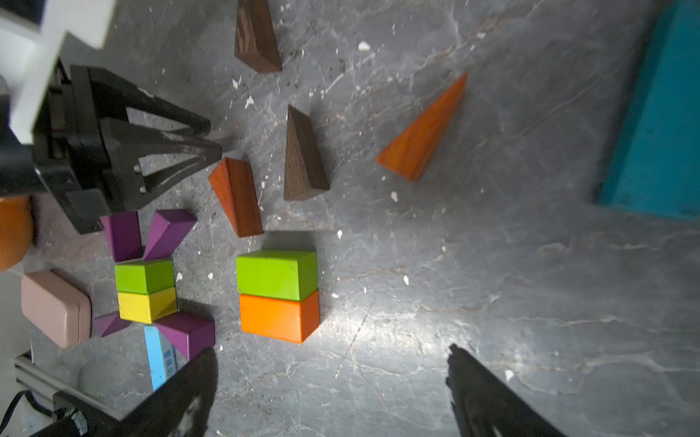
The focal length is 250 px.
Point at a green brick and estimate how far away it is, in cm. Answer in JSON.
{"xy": [275, 274], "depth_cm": 18.7}
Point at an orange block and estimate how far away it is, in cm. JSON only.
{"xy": [280, 319], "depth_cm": 18.7}
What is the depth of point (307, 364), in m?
0.22
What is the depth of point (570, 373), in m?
0.14
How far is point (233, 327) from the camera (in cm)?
25.1
